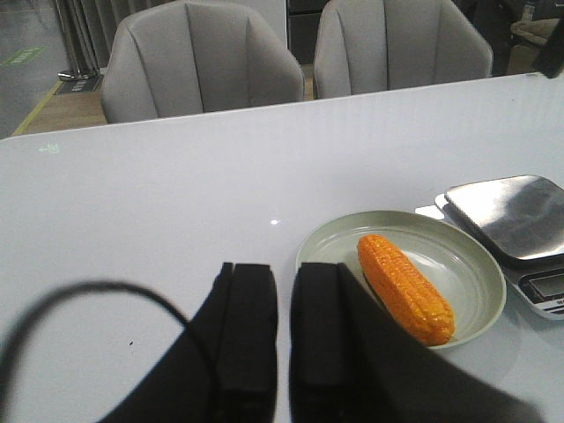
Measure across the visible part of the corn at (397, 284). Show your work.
Real size: about 12.9 cm
Endpoints: (358, 242), (448, 339)
Size in pixels = sqrt((448 - 358)^2 + (339 - 242)^2) = 132 px
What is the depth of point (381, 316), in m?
0.087
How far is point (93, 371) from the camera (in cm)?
37.9
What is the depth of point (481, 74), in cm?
114.0
